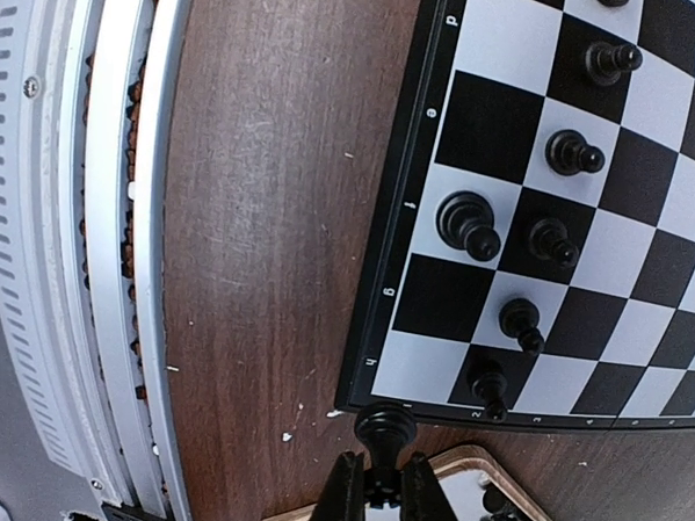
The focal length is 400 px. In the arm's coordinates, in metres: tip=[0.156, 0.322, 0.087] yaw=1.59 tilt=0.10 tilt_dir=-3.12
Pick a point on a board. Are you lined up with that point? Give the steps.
Board: pixel (641, 324)
Going straight down, the gripper lands at: (383, 467)
Gap right in the image ≈ 0.114 m
Gap up in the image ≈ 0.004 m
Image right, in the arm's axes = (cos(yaw), sin(yaw)) = (cos(1.59), sin(1.59)) = (-0.019, 1.000)
Image up, in the arm's axes = (-sin(yaw), cos(yaw)) = (-1.000, -0.019)
Move = gap right × image right + gap up × image up = 0.114 × (-0.019, 1.000) + 0.004 × (-1.000, -0.019) = (-0.006, 0.114) m
Target = tip + move = (0.156, 0.322) + (-0.006, 0.114) = (0.150, 0.436) m
Distance to move = √((-0.006)² + 0.114²) = 0.114 m
Lined up (within 0.02 m)? 0.114 ≥ 0.02, so no
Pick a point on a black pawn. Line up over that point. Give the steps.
Black pawn: pixel (607, 62)
Going straight down, the gripper lands at: (383, 467)
Gap right in the image ≈ 0.074 m
Gap up in the image ≈ 0.106 m
Image right, in the arm's axes = (cos(yaw), sin(yaw)) = (cos(1.59), sin(1.59)) = (-0.019, 1.000)
Image up, in the arm's axes = (-sin(yaw), cos(yaw)) = (-1.000, -0.019)
Move = gap right × image right + gap up × image up = 0.074 × (-0.019, 1.000) + 0.106 × (-1.000, -0.019) = (-0.107, 0.072) m
Target = tip + move = (0.156, 0.322) + (-0.107, 0.072) = (0.049, 0.394) m
Distance to move = √((-0.107)² + 0.072²) = 0.129 m
Lined up before moving (within 0.02 m)? 0.129 ≥ 0.02, so no
